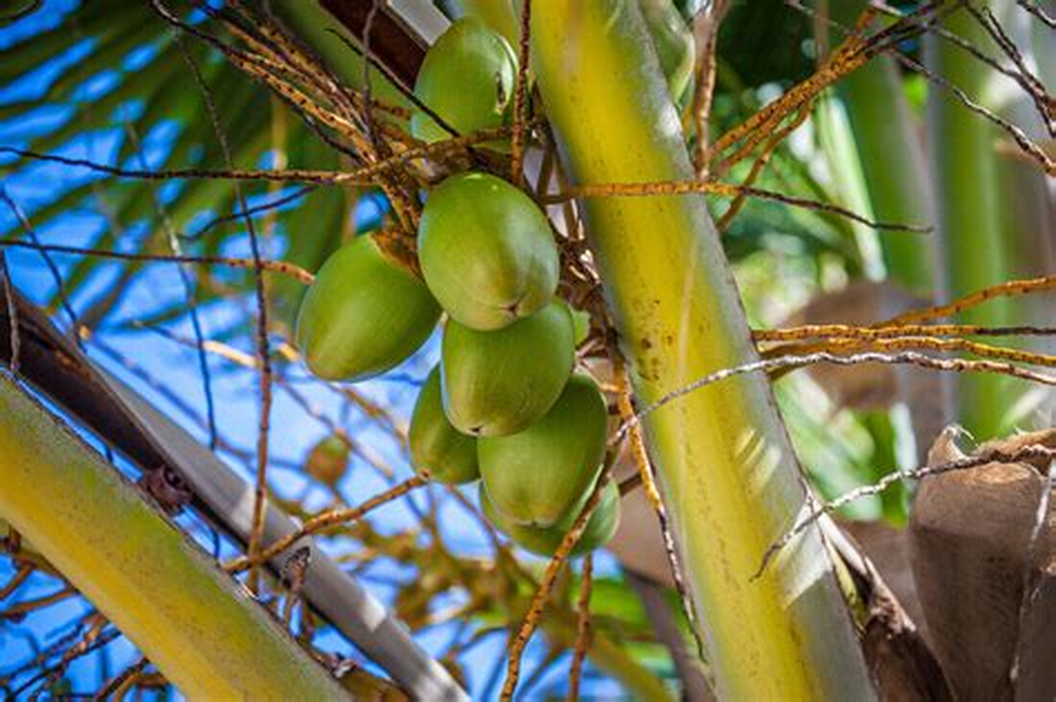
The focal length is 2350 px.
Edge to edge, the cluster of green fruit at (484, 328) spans 0.33 m.
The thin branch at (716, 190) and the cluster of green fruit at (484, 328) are 0.33 m apart.
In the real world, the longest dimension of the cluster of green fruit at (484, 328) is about 0.65 m.
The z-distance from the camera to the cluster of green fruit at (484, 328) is 2.87 m.
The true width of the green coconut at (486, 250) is 0.16 m.
